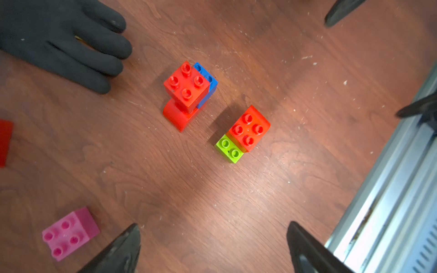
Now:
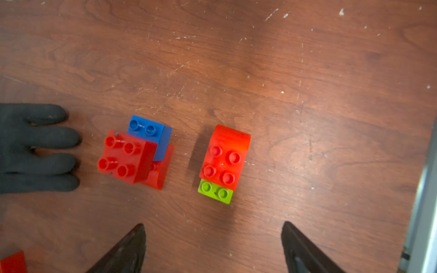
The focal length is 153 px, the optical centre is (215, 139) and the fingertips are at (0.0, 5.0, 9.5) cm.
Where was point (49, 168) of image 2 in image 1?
[102, 62]
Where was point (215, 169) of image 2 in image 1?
[243, 131]
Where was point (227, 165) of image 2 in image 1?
[251, 132]
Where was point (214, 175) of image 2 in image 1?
[241, 134]
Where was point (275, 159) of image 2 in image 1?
[273, 151]
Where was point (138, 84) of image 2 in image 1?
[196, 44]
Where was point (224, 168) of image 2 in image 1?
[248, 133]
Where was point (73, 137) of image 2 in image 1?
[129, 50]
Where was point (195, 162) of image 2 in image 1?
[216, 125]
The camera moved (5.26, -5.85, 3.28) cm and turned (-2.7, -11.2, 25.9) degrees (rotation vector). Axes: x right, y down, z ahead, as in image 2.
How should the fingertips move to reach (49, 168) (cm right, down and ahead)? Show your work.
Match in image 1: (102, 62)
Lens distortion: small
Without the rotation = (102, 62) rotated by (2.7, 11.2, -25.9) degrees = (121, 109)
Parallax in x = 121 - 49 = 72 px
Pixels from centre = 121 - 215 = -94 px
Depth = (focal length * move right - pixels from centre * move ahead) / parallax = (153 * 5.26 - (-94) * 3.28) / 72 = (804.78 - (-308.32)) / 72 = 1113.1 / 72 = 15.5 cm
Right of the camera ~ -16.8 cm
Down from the camera ~ 2.7 cm
From the fingertips = (right, down, depth) - fingertips = (-16.8, 2.7, 15.5) - (0.0, 5.0, 9.5) = (-16.8, -2.3, 6.0) cm
If I closed now, would that point be between the fingertips? no
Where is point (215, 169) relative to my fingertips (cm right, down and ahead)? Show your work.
Match in image 1: (243, 131)
Lens distortion: small
Without the rotation = (243, 131) rotated by (2.7, 11.2, -25.9) degrees = (266, 104)
Parallax in y = 104 - 169 = -65 px
Pixels from centre = 104 - 139 = -35 px
Depth = (focal length * move down - pixels from centre * move ahead) / parallax = (153 * (-5.85) - (-35) * 3.28) / (-65) = (-895.05 - (-114.8)) / (-65) = -780.25 / (-65) = 12.0 cm
Right of the camera ~ 0.0 cm
Down from the camera ~ 2.2 cm
From the fingertips = (right, down, depth) - fingertips = (0.0, 2.2, 12.0) - (0.0, 5.0, 9.5) = (0.0, -2.8, 2.5) cm
If I closed now, would that point be between the fingertips? no
